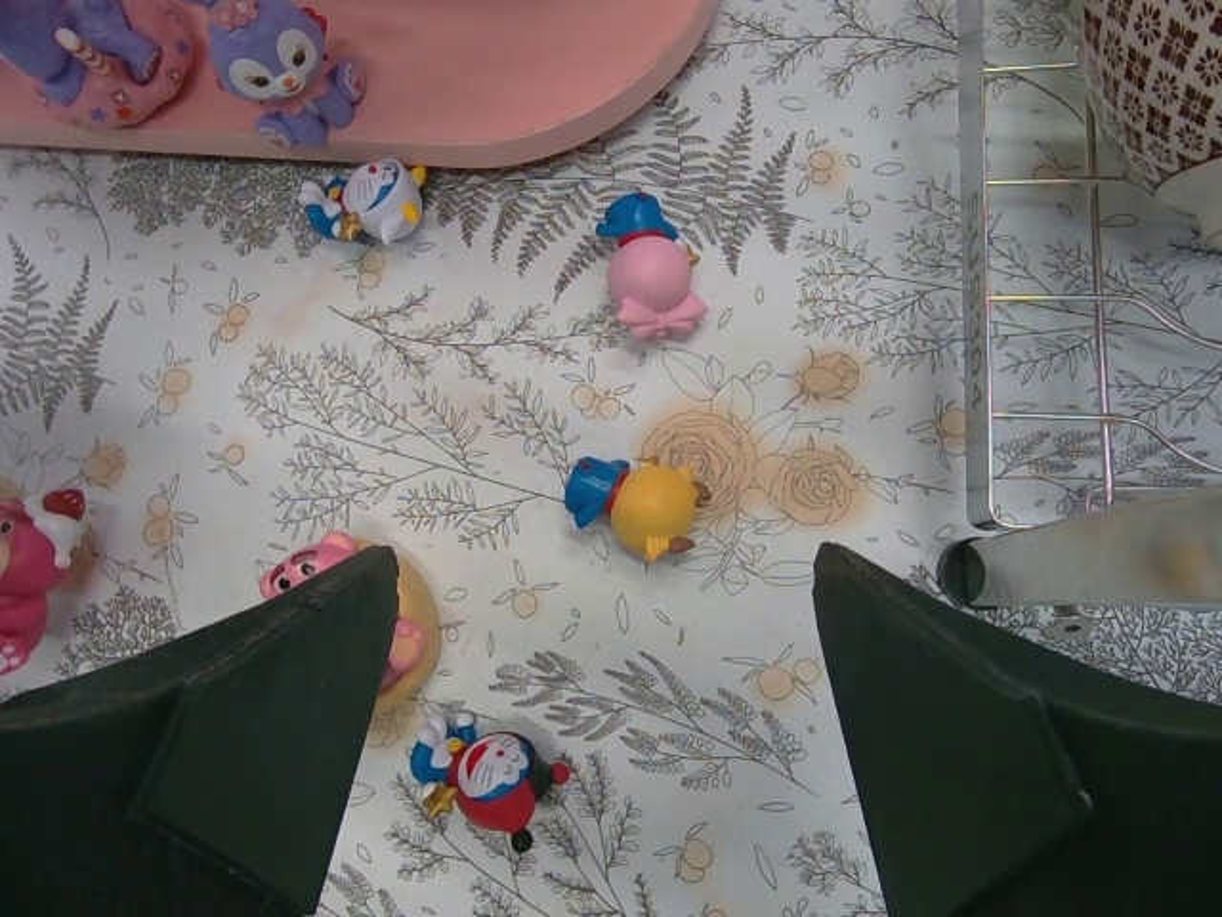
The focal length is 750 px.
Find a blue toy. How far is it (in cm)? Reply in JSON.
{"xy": [634, 214], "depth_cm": 26.3}
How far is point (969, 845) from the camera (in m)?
0.084
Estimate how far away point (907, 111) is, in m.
0.277
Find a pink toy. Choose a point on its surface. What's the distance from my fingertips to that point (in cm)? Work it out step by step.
Where the fingertips would meet: pixel (604, 563), depth ≈ 14.9 cm
Pink toy: pixel (652, 266), depth ≈ 25.4 cm
Forward = object depth - fingertip depth = 25.4 - 14.9 = 10.5 cm
Right of the fingertips ≈ 1.5 cm
Down from the fingertips ≈ -8.7 cm
Total distance = sqrt(forward^2 + right^2 + down^2) = sqrt(10.5^2 + 1.5^2 + (-8.7)^2) = 13.7 cm
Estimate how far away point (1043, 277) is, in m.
0.258
